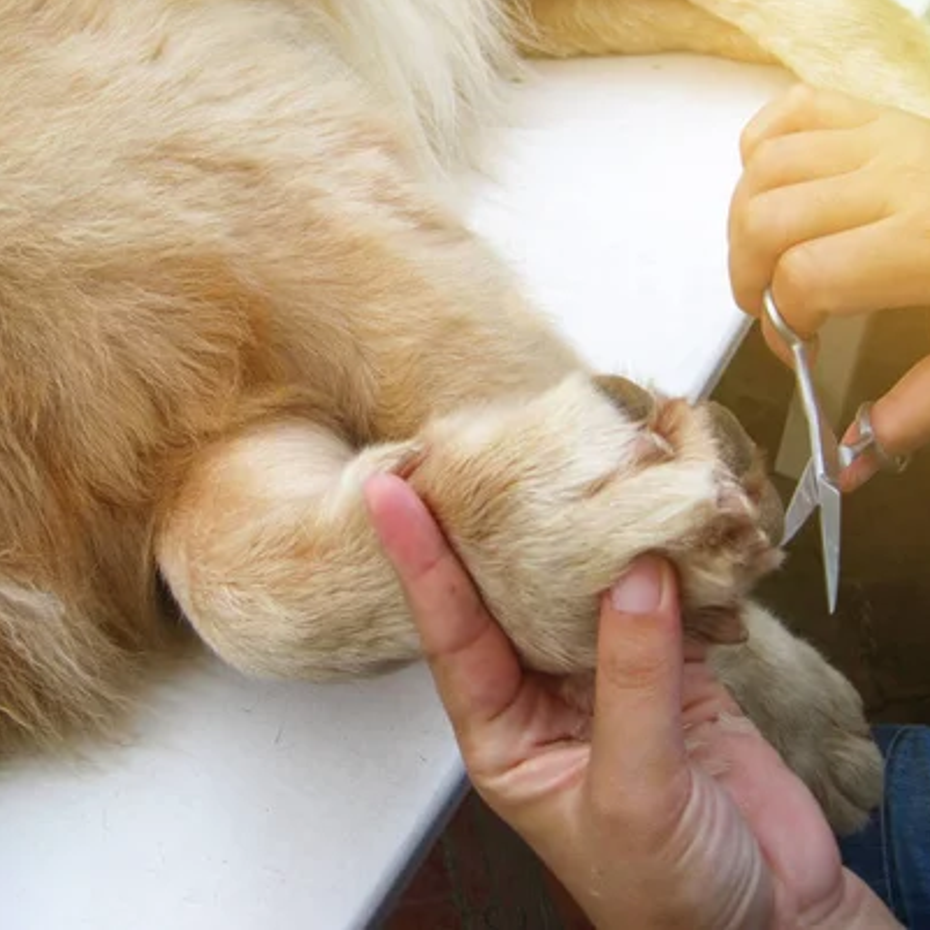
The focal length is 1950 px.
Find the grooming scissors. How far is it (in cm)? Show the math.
Pixel: (819, 462)
Opposite edges: (771, 291), (836, 611)
Size in pixels = √((836 − 771)² + (611 − 291)²) = 327 px
Real size ≈ 10.0 cm
Distance from the camera = focal length × real size ÷ size in pixels = 1950 × 10.0 ÷ 327 = 59.6 cm
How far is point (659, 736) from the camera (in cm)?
48.7
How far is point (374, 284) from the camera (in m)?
0.595
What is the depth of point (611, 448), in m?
0.518
